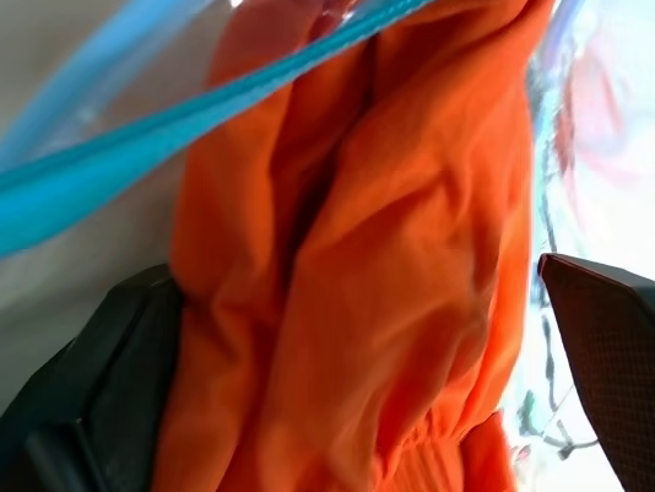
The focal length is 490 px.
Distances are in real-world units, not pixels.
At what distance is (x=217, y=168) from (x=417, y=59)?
1.42 inches

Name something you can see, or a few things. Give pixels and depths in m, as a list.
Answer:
- orange cloth (366,179): 0.075 m

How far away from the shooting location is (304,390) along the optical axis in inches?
3.00

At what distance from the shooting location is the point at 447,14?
7.4 centimetres

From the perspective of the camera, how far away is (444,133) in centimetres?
7.7

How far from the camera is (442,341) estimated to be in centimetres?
8.2

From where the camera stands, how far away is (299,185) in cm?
7.9

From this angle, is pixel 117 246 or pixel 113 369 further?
pixel 117 246

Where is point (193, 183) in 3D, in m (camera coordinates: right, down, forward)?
(-0.021, -0.010, 0.075)

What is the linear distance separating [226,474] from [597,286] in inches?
2.72

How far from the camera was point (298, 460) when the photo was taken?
77 millimetres

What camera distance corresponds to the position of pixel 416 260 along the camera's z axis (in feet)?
0.256

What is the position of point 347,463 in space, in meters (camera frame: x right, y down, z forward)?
(0.003, 0.035, 0.080)

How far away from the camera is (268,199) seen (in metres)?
0.075

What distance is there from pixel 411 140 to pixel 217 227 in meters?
0.033
